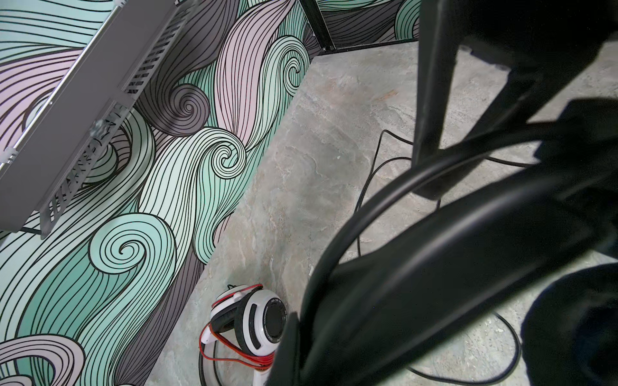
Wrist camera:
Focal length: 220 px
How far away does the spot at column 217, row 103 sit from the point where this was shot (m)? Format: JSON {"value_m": 0.544}
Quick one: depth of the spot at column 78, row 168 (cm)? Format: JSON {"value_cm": 28.1}
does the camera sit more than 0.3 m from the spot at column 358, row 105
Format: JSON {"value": true}
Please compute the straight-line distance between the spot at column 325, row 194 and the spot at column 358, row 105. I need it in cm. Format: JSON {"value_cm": 23.1}
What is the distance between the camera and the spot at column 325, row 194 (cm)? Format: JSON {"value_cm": 48.8}
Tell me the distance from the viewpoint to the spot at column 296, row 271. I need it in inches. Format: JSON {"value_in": 17.8}
